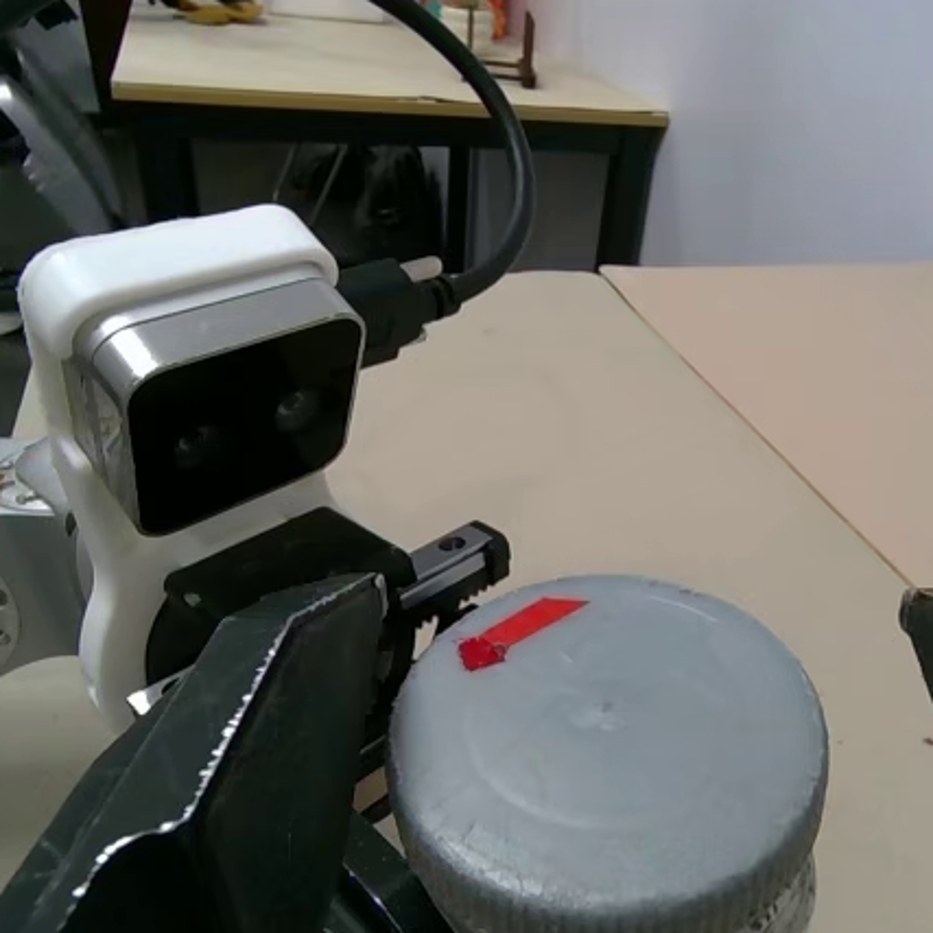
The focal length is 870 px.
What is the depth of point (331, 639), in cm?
8.2
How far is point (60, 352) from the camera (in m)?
0.127
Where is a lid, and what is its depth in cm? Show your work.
Location: (617, 765)
Opposite edges: (388, 766), (823, 810)
Apparent span = √((823 − 388)² + (810 − 766)²) = 437 px
Real span ≈ 4.4 cm
Distance from the camera = focal length × real span / apparent span = 870 × 4.4 / 437 = 8.8 cm
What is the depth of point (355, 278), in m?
0.168
